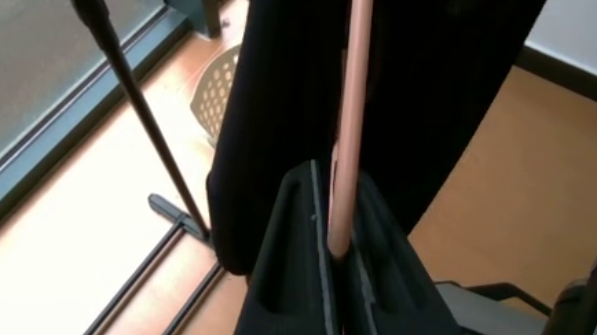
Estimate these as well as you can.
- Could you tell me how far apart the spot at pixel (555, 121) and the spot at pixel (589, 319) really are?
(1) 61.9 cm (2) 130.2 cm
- 2
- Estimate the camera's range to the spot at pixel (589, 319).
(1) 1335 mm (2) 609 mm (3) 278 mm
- 3
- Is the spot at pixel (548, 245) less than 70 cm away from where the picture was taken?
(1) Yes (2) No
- 2
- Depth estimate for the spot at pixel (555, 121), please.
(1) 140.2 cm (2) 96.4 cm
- 1
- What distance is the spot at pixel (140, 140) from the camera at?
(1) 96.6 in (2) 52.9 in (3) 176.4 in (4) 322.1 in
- 2
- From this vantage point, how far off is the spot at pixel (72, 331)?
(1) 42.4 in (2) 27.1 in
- 1
